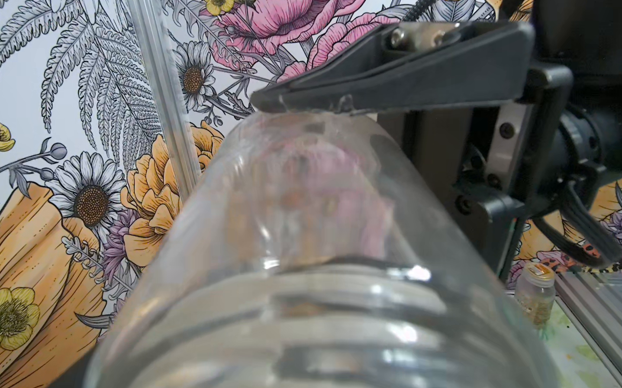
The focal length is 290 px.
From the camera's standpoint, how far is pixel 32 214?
0.328 meters

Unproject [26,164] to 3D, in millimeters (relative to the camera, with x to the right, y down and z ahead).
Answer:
(-327, -32, 320)

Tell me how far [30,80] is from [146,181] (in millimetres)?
226

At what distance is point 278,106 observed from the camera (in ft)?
0.291

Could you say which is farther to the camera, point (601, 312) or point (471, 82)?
point (601, 312)

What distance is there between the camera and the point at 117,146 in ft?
1.466

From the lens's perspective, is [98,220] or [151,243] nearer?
[98,220]

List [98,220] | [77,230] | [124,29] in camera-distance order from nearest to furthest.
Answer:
[77,230]
[98,220]
[124,29]

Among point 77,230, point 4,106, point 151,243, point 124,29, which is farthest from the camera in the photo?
point 151,243

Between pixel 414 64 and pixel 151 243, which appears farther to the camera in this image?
pixel 151 243

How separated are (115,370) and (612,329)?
71.7 cm

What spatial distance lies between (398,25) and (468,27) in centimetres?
3.4

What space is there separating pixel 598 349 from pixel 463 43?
2.081 ft

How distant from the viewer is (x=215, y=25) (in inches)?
19.16

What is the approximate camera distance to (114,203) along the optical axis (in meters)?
0.446

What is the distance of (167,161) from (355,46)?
1.807 feet

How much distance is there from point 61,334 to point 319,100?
464mm

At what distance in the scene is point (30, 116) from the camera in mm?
320

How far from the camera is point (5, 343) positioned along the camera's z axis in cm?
31.1

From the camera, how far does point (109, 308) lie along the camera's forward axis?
1.459 feet

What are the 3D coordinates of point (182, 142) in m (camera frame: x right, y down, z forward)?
(-0.265, -0.101, 0.582)

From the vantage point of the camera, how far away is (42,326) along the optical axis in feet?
1.141

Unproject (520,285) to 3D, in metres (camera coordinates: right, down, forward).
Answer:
(0.360, 0.145, 0.538)
